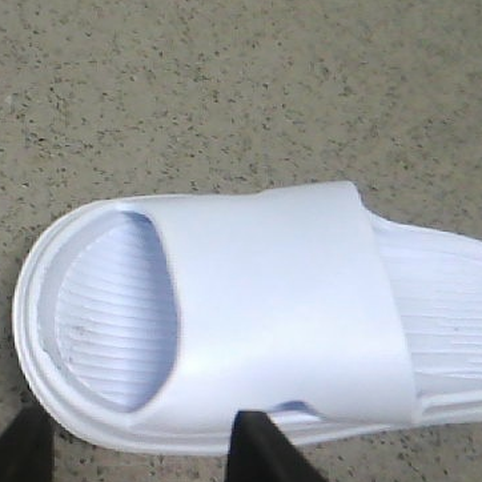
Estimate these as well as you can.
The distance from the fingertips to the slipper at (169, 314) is 105 mm.
